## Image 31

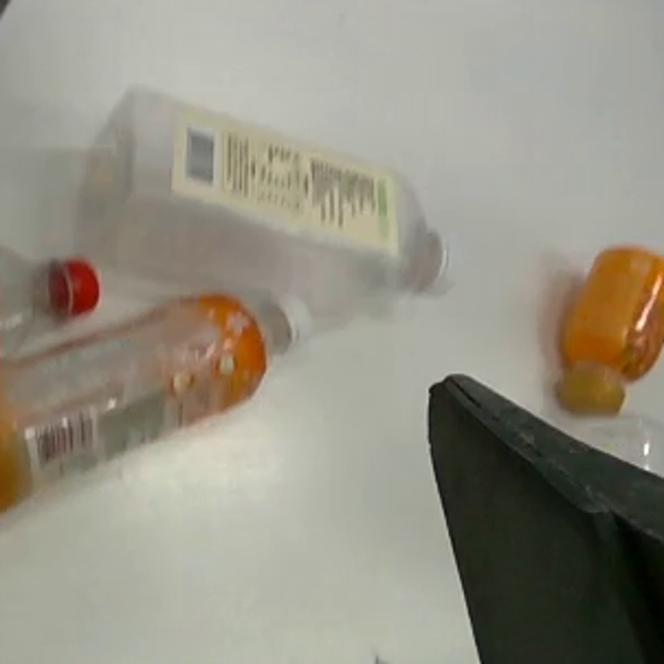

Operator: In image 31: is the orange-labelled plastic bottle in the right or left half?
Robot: Right.
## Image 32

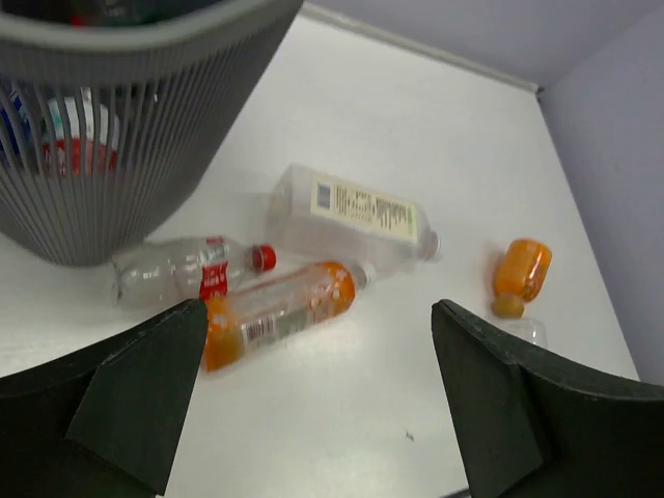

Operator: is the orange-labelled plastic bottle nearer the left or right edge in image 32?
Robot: Right.
